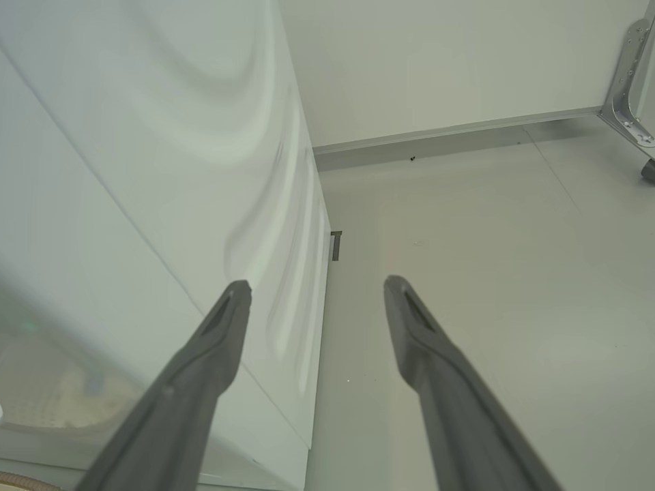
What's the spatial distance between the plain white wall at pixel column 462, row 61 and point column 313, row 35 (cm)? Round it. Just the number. 28
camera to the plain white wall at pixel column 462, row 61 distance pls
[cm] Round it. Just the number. 62
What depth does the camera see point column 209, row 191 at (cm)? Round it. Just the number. 21
